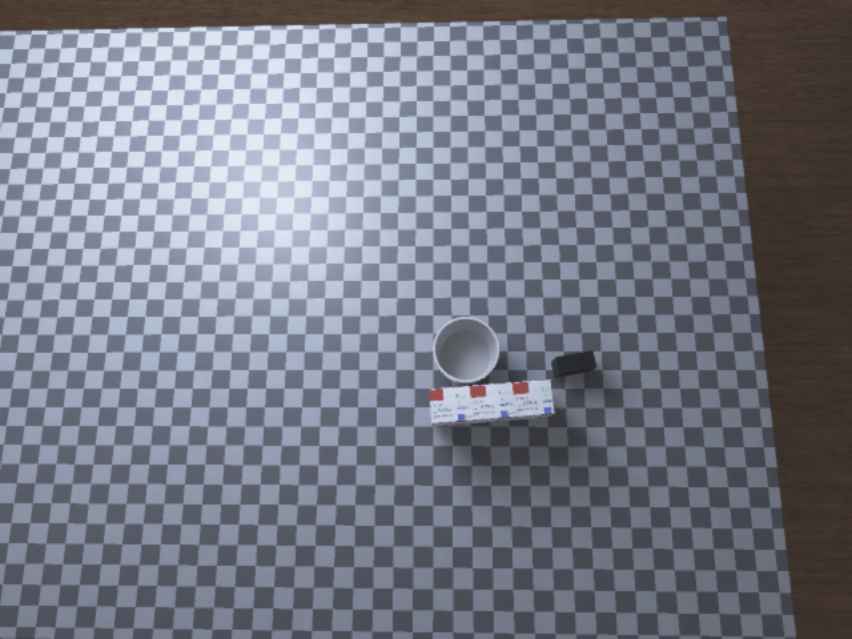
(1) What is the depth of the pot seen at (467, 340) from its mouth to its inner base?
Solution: 2.6 in
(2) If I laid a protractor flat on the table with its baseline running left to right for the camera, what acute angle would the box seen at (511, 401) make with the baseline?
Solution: 4 degrees
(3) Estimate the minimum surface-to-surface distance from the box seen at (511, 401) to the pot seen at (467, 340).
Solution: 0.4 in
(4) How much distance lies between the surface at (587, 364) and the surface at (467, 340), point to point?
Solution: 8.1 in
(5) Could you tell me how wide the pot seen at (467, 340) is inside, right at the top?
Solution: 4.0 in
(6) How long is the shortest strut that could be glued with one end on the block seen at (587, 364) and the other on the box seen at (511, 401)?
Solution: 1.0 in
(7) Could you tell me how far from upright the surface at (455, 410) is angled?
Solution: 90 degrees
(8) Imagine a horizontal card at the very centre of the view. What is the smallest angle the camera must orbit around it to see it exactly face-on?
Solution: 13 degrees
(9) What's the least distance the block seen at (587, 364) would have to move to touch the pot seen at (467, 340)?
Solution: 3.7 in
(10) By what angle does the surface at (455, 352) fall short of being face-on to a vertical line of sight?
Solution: 0 degrees
